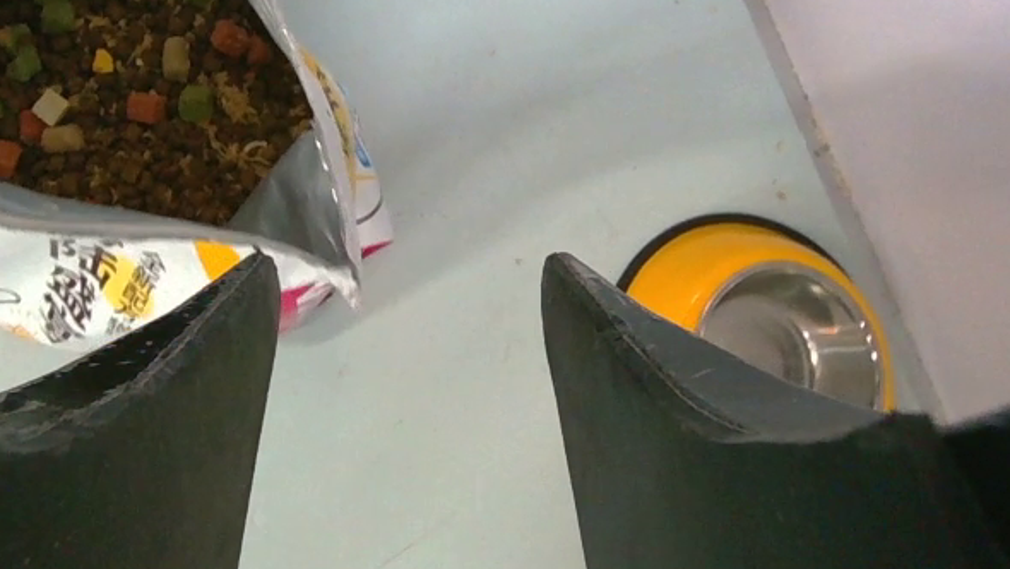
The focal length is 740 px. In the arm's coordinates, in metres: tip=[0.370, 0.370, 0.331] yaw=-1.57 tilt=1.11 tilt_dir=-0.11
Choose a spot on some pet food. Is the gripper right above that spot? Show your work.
Pet food: at (72, 57)
Where the gripper would land: (310, 313)
Gap right in the picture ≈ -0.111 m
Gap up in the picture ≈ 0.103 m
Picture right, in the arm's axes = (cos(yaw), sin(yaw)) = (cos(-1.57), sin(-1.57)) = (0.001, -1.000)
Picture up, in the arm's axes = (-sin(yaw), cos(yaw)) = (1.000, 0.001)
Move = gap right × picture right + gap up × picture up = -0.111 × (0.001, -1.000) + 0.103 × (1.000, 0.001) = (0.103, 0.111) m
New position = tip + move = (0.370, 0.370) + (0.103, 0.111) = (0.473, 0.481) m
Distance to move = √(0.103² + 0.111²) = 0.151 m
Lined up (within 0.02 m)? 0.151 ≥ 0.02, so no
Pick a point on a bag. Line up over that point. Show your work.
Bag: at (89, 281)
Where the gripper would land: (310, 313)
Gap right in the picture ≈ -0.087 m
Gap up in the picture ≈ 0.005 m
Picture right, in the arm's axes = (cos(yaw), sin(yaw)) = (cos(-1.57), sin(-1.57)) = (0.001, -1.000)
Picture up, in the arm's axes = (-sin(yaw), cos(yaw)) = (1.000, 0.001)
Move = gap right × picture right + gap up × picture up = -0.087 × (0.001, -1.000) + 0.005 × (1.000, 0.001) = (0.005, 0.087) m
New position = tip + move = (0.370, 0.370) + (0.005, 0.087) = (0.375, 0.457) m
Distance to move = √(0.005² + 0.087²) = 0.087 m
Already lined up (within 0.02 m)? 0.087 ≥ 0.02, so no
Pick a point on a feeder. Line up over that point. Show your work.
Feeder: at (759, 299)
Where the gripper would land: (310, 313)
Gap right in the picture ≈ 0.306 m
Gap up in the picture ≈ 0.009 m
Picture right, in the arm's axes = (cos(yaw), sin(yaw)) = (cos(-1.57), sin(-1.57)) = (0.001, -1.000)
Picture up, in the arm's axes = (-sin(yaw), cos(yaw)) = (1.000, 0.001)
Move = gap right × picture right + gap up × picture up = 0.306 × (0.001, -1.000) + 0.009 × (1.000, 0.001) = (0.009, -0.306) m
New position = tip + move = (0.370, 0.370) + (0.009, -0.306) = (0.379, 0.064) m
Distance to move = √(0.009² + (-0.306)²) = 0.306 m
Already lined up (within 0.02 m)? 0.306 ≥ 0.02, so no
